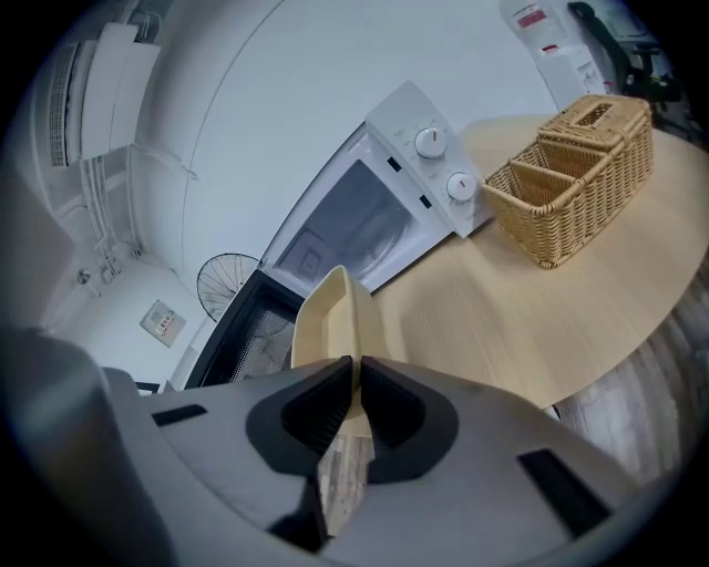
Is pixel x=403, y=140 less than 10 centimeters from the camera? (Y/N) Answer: N.
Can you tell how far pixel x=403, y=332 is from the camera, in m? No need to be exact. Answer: Looks like 0.28 meters.
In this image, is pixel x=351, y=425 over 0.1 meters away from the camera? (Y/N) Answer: Y.
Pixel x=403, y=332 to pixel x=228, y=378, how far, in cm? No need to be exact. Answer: I get 32 centimeters.
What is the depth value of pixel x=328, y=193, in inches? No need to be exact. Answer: It's about 11 inches away.
